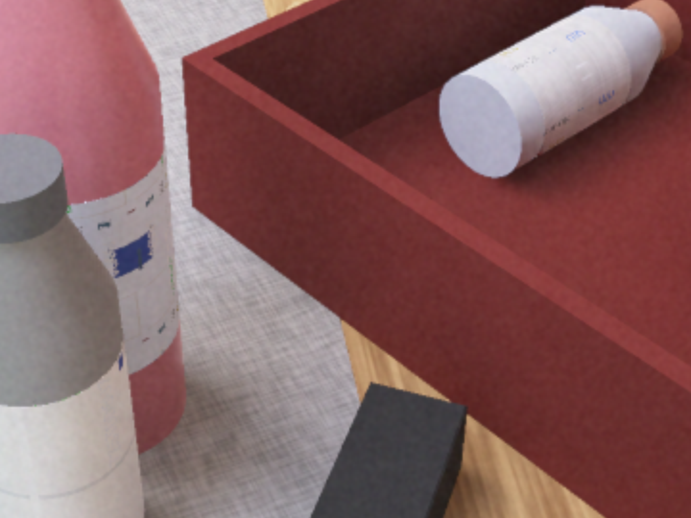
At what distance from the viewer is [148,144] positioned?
1.328 ft

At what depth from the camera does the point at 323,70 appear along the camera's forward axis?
58.2cm

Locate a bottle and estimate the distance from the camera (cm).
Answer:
(71,60), 37.6 cm

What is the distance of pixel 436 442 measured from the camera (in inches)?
17.26

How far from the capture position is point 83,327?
36.2cm

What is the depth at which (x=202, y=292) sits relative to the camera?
21.30 inches

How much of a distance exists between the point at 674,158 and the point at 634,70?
0.043 meters

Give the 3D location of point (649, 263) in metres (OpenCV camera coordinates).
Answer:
(0.123, 0.002, 0.552)

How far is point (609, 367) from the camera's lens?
0.420m

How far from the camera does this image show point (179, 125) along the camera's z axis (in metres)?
0.629

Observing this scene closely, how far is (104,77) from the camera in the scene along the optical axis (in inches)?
15.07

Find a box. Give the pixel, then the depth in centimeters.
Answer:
(381, 509), 41.7 centimeters

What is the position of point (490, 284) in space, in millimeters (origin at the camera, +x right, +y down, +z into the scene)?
(48, 9, 447)
